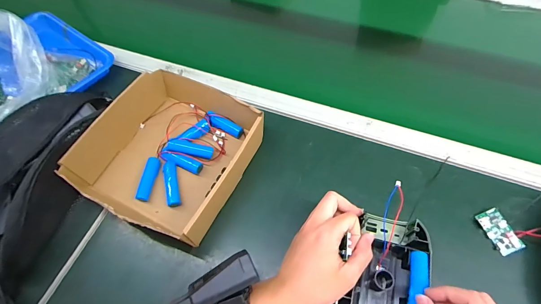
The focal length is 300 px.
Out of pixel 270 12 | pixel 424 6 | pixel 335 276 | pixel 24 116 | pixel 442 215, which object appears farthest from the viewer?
pixel 270 12

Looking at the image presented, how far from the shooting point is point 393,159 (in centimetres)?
45.0

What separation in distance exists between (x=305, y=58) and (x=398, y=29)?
13.16 inches

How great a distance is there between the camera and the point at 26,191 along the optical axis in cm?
36.1

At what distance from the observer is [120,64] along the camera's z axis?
1.880ft

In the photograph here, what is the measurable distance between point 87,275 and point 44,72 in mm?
336

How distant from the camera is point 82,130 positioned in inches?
16.49

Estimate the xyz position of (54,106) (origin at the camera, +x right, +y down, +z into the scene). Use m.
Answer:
(-0.332, -0.070, 0.459)

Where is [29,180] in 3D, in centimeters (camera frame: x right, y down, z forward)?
(-29.8, 3.5, 36.9)

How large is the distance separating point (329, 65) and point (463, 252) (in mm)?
816

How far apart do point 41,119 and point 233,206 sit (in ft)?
1.032

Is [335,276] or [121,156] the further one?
[121,156]

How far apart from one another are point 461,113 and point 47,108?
1124 mm

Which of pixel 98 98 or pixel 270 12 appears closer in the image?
pixel 98 98

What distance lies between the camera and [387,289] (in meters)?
0.362

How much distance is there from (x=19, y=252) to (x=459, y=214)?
579 mm

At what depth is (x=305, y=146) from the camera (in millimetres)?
472

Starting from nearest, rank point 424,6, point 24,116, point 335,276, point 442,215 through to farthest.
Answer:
point 335,276 → point 442,215 → point 24,116 → point 424,6

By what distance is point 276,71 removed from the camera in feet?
3.751

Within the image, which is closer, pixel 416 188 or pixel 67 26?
pixel 416 188

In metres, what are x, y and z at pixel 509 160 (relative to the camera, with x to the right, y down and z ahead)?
(0.366, 0.013, 0.456)

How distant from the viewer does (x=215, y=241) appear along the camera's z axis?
1.340ft

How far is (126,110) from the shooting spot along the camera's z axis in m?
0.464
